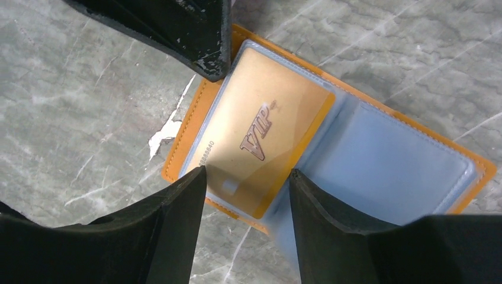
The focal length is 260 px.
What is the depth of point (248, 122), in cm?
14.2
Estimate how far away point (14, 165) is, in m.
0.186
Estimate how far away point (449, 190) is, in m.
0.135
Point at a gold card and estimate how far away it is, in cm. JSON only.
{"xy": [274, 105], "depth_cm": 13.8}
